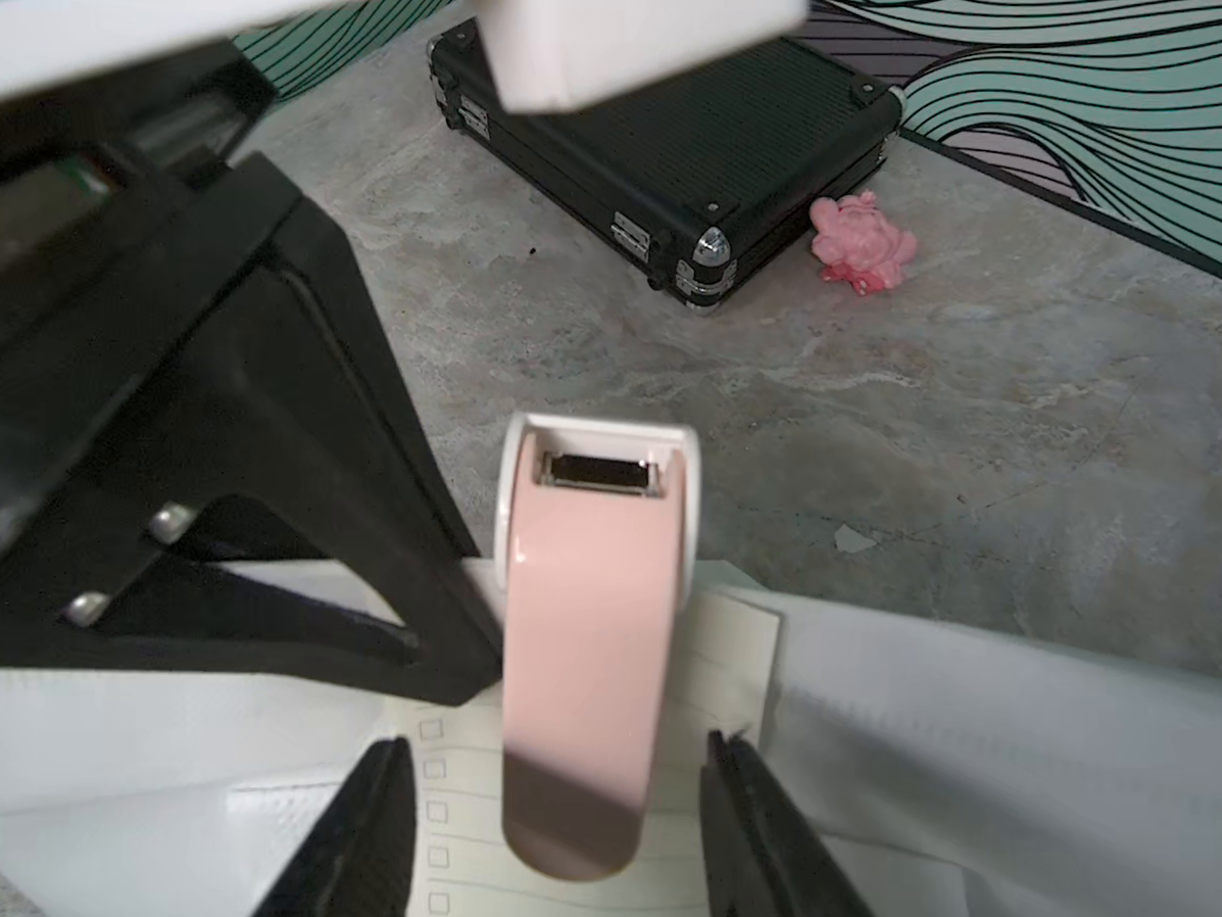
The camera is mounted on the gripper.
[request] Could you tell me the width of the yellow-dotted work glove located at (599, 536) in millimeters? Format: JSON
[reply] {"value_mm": null}
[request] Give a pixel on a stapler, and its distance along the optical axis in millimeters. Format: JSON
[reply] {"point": [582, 664], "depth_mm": 105}
